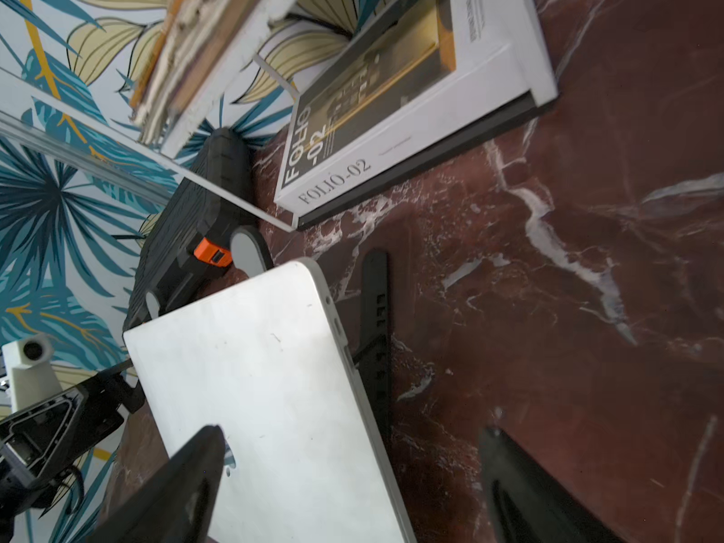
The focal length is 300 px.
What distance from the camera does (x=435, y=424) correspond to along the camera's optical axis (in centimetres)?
21.1

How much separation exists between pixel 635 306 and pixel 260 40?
25.6 centimetres

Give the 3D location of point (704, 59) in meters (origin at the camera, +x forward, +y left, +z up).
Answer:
(0.177, -0.190, 0.110)

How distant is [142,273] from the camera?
616mm

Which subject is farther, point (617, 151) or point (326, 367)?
point (617, 151)

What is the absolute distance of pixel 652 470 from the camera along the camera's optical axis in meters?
0.144

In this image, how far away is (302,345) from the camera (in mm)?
149

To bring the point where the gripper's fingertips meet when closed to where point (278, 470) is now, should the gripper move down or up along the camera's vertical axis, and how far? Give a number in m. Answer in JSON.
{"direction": "down", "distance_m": 0.067}

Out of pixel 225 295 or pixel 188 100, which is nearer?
pixel 225 295

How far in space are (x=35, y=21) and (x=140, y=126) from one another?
0.441m

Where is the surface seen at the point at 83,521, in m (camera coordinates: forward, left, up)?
(0.595, 0.564, -0.469)

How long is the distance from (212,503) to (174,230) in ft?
1.855

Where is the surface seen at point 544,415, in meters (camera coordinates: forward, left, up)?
(0.175, -0.100, -0.074)

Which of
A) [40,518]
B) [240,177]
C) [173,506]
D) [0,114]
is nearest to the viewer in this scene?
[173,506]

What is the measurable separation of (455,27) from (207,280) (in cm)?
47.9

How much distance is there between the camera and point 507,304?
0.674ft

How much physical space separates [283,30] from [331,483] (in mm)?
534

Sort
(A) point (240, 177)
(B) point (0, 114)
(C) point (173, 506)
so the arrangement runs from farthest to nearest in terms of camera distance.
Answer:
1. (B) point (0, 114)
2. (A) point (240, 177)
3. (C) point (173, 506)

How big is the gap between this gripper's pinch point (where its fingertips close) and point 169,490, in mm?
49

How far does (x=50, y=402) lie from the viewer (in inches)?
11.26

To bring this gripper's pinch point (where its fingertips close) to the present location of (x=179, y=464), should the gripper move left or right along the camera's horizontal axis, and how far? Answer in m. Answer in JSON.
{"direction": "left", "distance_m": 0.042}

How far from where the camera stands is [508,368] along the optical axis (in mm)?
193

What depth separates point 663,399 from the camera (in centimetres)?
14.8

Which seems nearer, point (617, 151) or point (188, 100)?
point (617, 151)

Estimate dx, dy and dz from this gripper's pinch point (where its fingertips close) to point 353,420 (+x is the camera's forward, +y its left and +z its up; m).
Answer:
(0.049, 0.000, -0.016)

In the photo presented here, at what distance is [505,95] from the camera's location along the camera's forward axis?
0.230 meters

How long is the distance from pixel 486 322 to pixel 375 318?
0.304 ft
